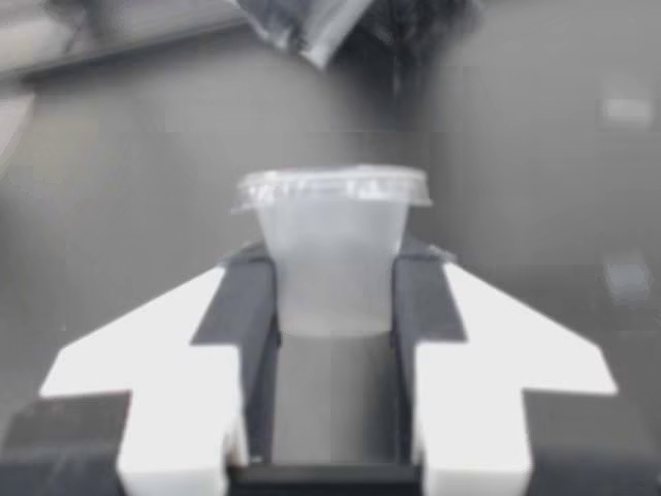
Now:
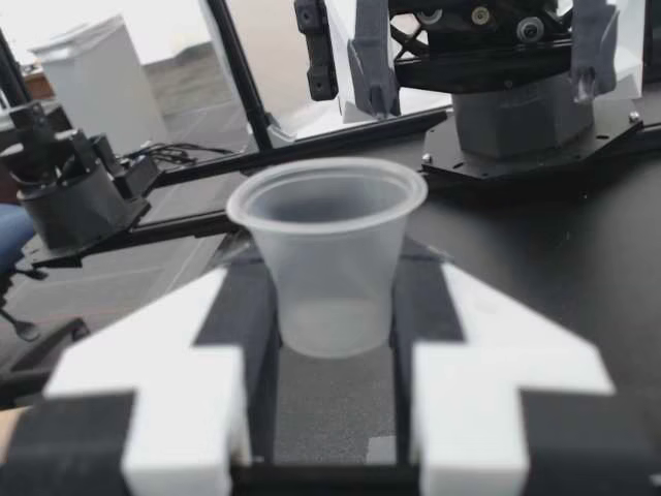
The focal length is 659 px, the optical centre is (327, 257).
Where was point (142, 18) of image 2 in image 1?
out of view
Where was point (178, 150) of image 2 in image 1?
out of view
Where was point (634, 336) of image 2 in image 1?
[470, 199]
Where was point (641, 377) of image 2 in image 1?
[475, 242]
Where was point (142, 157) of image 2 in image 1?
out of view
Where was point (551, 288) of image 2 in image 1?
[391, 151]
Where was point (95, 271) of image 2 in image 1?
out of view
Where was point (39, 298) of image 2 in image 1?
out of view
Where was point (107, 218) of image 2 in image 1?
out of view
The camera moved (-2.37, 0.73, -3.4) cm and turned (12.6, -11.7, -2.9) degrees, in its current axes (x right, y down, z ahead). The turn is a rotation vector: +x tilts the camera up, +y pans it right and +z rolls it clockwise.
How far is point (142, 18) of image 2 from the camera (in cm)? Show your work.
Same point in image 1: out of view, so can't triangulate
Depth ≈ 415.3 cm
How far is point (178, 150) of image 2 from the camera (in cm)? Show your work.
Same point in image 1: out of view, so can't triangulate
Depth ≈ 94.4 cm
